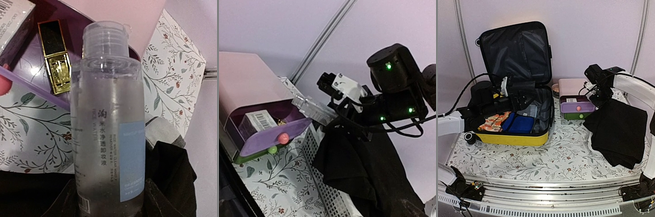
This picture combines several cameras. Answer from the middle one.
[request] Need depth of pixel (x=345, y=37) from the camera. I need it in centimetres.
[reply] 80.6 cm.
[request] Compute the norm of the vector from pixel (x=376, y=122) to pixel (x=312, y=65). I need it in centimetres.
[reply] 60.9 cm.
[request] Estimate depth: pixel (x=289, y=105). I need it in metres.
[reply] 0.470 m.
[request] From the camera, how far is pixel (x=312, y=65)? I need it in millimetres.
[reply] 894 mm.
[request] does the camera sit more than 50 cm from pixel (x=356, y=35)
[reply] Yes.
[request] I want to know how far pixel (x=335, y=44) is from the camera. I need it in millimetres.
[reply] 832 mm.
